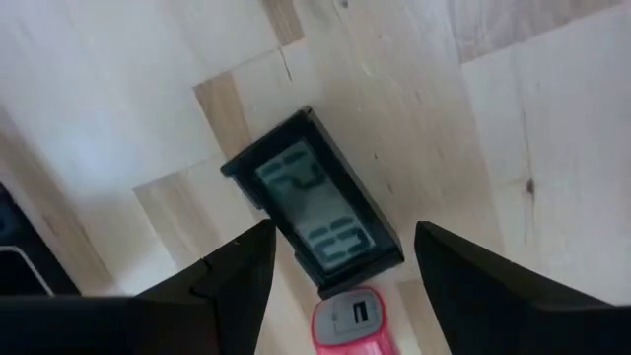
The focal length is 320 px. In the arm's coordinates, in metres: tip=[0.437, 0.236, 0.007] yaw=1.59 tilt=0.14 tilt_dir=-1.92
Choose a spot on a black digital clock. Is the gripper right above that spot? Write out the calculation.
Black digital clock: pixel (294, 178)
Where the gripper would land: (347, 231)
Error right in the image ≈ -0.018 m
Error up in the image ≈ 0.018 m
Image right, in the arm's axes = (cos(yaw), sin(yaw)) = (cos(1.59), sin(1.59)) = (-0.019, 1.000)
Image up, in the arm's axes = (-sin(yaw), cos(yaw)) = (-1.000, -0.019)
Move = error right · image right + error up · image up = -0.018 · (-0.019, 1.000) + 0.018 · (-1.000, -0.019) = (-0.018, -0.018) m
New position = tip + move = (0.437, 0.236) + (-0.018, -0.018) = (0.419, 0.218) m
Distance to move = √((-0.018)² + (-0.018)²) = 0.025 m
Lined up (within 0.02 m)? 0.025 ≥ 0.02, so no
